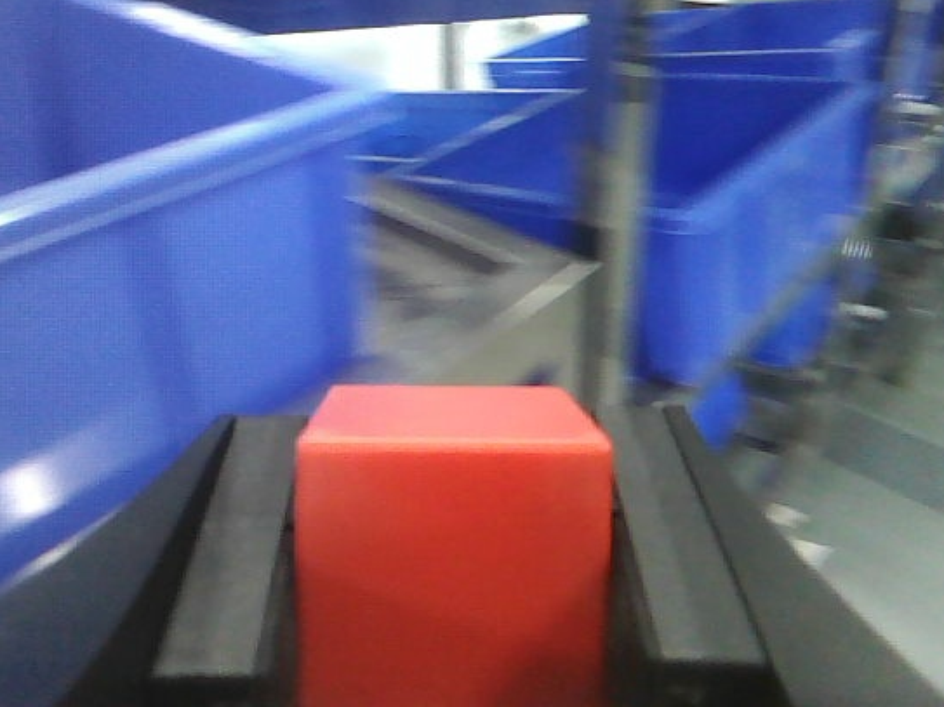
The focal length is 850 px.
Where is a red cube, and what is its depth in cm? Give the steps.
Pixel: (458, 568)
Edge pixels: (294, 546), (611, 546)
Span in pixels = 611 - 294 = 317 px
Physical span: about 3.5 cm
Depth = focal length * physical span / span in pixels = 850 * 3.5 / 317 = 9.4 cm
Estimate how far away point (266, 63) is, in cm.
48.5
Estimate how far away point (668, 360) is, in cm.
79.0
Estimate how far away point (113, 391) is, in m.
0.359
